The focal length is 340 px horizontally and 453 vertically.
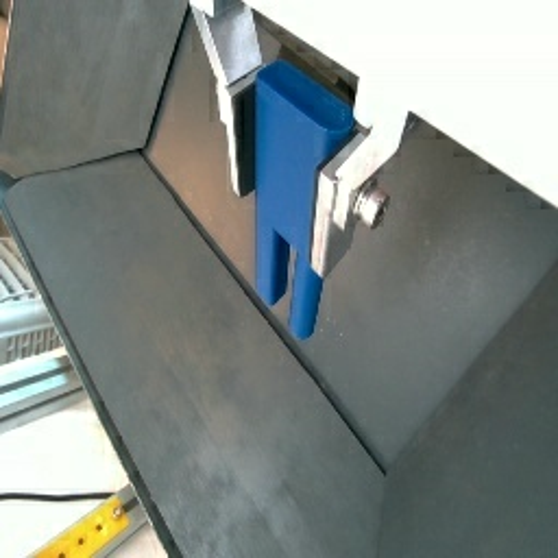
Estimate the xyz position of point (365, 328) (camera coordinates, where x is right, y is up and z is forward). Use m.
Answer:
(0.103, -0.041, 0.378)

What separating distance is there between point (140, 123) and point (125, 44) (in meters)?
0.084

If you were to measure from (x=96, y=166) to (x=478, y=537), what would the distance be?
1.990 ft

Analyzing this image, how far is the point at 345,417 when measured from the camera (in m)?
0.399

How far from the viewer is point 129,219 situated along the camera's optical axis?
508mm

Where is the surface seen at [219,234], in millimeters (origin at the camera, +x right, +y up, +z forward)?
(-76, 48, 484)

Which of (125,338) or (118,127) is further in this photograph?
(118,127)

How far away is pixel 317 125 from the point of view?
11.0 centimetres

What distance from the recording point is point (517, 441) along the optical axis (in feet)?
0.849

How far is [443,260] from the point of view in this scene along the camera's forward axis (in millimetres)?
331

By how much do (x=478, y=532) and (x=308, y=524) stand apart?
0.519ft

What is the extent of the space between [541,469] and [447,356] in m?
0.106

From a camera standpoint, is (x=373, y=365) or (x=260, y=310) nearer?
(x=373, y=365)

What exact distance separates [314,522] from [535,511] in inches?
7.65

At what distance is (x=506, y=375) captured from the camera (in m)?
0.284

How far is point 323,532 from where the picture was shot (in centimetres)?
34.8

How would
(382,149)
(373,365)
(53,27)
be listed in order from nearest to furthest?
(382,149)
(373,365)
(53,27)

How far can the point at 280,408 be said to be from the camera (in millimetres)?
396

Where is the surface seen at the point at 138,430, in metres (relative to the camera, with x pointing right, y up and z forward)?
(-0.156, -0.133, 0.394)

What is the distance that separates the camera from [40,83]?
1.647ft

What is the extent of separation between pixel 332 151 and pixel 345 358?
1.005ft

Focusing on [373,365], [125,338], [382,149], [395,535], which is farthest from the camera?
[125,338]

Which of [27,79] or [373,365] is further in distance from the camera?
[27,79]
